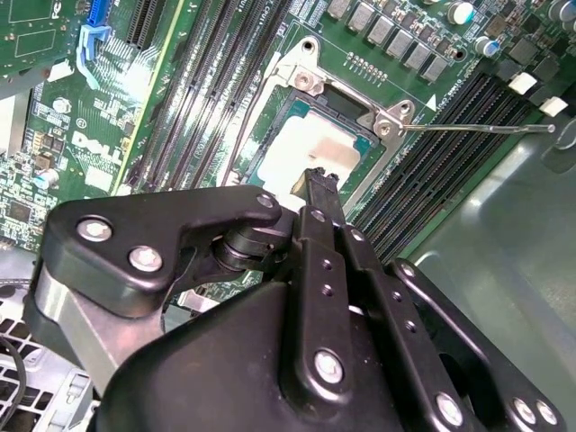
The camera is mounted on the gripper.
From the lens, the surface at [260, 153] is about 0.183 m away.
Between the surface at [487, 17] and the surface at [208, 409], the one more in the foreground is the surface at [208, 409].
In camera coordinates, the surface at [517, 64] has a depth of 0.161 m.
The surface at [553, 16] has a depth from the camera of 0.152 m.
